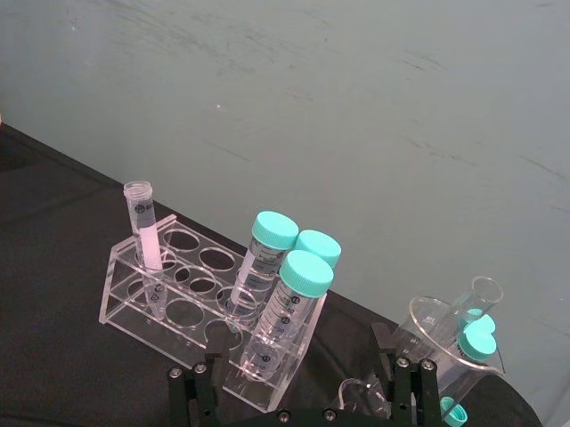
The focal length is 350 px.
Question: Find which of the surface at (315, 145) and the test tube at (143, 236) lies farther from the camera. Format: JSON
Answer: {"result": "surface at (315, 145)"}

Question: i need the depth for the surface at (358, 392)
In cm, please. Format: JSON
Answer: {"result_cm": 30.9}

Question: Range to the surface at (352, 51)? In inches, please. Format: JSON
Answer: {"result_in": 25.5}

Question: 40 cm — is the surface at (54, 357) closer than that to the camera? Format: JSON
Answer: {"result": true}

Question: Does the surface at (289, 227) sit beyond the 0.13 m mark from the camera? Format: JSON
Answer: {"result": true}

